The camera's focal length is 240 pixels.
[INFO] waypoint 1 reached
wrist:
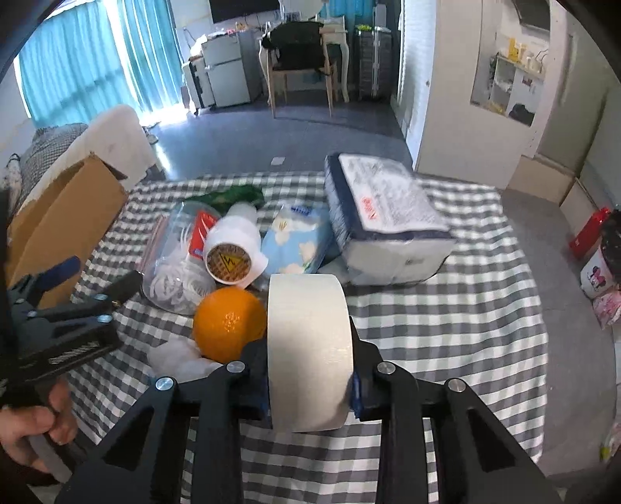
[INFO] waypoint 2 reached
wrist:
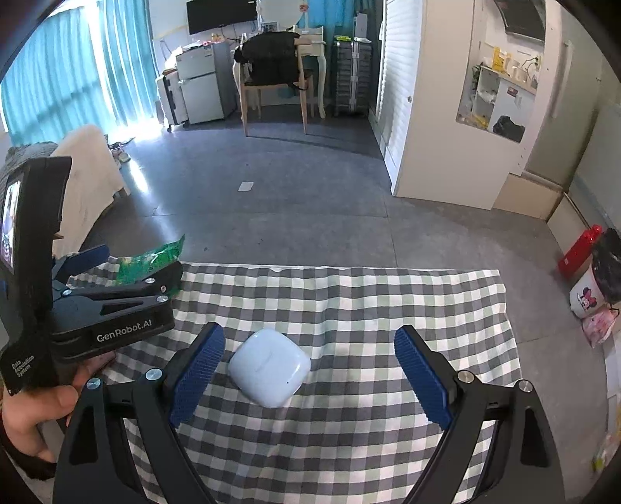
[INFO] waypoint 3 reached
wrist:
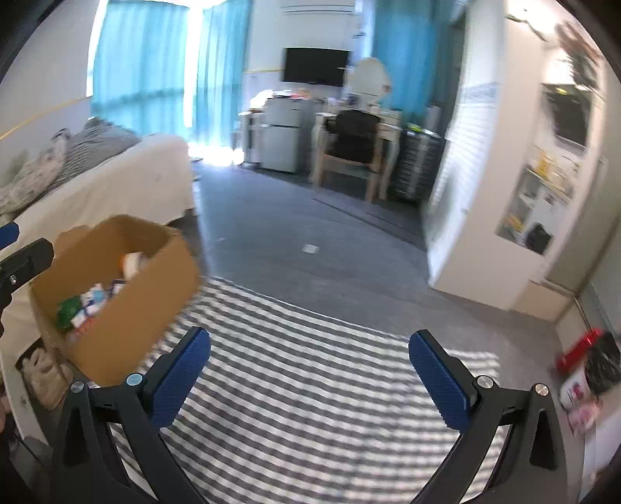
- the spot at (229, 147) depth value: 287.8 cm
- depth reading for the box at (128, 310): 26.0 cm
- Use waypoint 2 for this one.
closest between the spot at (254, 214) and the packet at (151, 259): The packet at (151, 259)
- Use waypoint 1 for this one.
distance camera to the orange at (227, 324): 14.3 cm
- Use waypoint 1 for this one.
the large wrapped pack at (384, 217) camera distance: 14.9 cm
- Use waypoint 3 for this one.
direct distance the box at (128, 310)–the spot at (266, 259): 104.6 cm
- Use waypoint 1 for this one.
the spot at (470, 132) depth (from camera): 82.3 cm
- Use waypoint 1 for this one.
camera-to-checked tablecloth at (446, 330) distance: 16.0 cm
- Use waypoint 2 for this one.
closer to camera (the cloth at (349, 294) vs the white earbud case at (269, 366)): The white earbud case
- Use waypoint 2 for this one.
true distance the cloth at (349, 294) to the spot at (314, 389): 7.8 cm
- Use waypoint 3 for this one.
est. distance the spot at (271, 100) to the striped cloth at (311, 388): 247.6 cm
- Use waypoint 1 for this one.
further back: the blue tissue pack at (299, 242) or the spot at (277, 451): The blue tissue pack at (299, 242)
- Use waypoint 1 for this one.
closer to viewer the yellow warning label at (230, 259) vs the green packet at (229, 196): The yellow warning label
